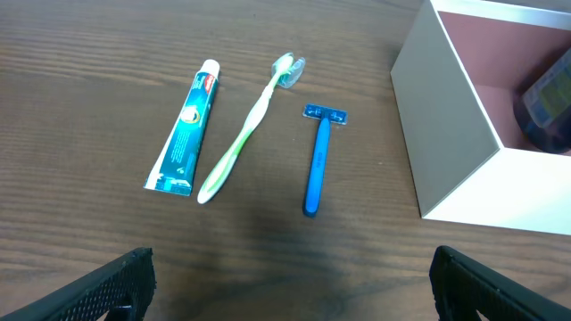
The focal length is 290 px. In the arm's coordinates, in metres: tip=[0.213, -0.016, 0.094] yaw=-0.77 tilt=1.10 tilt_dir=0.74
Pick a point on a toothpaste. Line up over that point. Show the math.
Toothpaste: at (183, 129)
Spot straight below the gripper: (265, 316)
Gap right in the picture ≈ -0.076 m
Gap up in the picture ≈ 0.135 m
Picture right, in the arm's axes = (cos(yaw), sin(yaw)) = (cos(-0.77), sin(-0.77)) = (0.718, -0.696)
Picture up, in the arm's axes = (-sin(yaw), cos(yaw)) = (0.696, 0.718)
Move = gap right * picture right + gap up * picture up = -0.076 * (0.718, -0.696) + 0.135 * (0.696, 0.718) = (0.039, 0.150) m
New position = tip + move = (0.213, -0.016) + (0.039, 0.150) = (0.252, 0.134) m
Length of the move = sqrt(0.039^2 + 0.150^2) = 0.155 m
Lined up to begin with (within 0.02 m)? 0.155 >= 0.02, so no
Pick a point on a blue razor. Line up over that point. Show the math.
Blue razor: at (314, 160)
Spot straight below the gripper: (265, 316)
Gap right in the picture ≈ 0.034 m
Gap up in the picture ≈ 0.117 m
Picture right, in the arm's axes = (cos(yaw), sin(yaw)) = (cos(-0.77), sin(-0.77)) = (0.718, -0.696)
Picture up, in the arm's axes = (-sin(yaw), cos(yaw)) = (0.696, 0.718)
Move = gap right * picture right + gap up * picture up = 0.034 * (0.718, -0.696) + 0.117 * (0.696, 0.718) = (0.106, 0.060) m
New position = tip + move = (0.213, -0.016) + (0.106, 0.060) = (0.319, 0.044) m
Length of the move = sqrt(0.106^2 + 0.060^2) = 0.122 m
Lined up to begin with (within 0.02 m)? 0.122 >= 0.02, so no
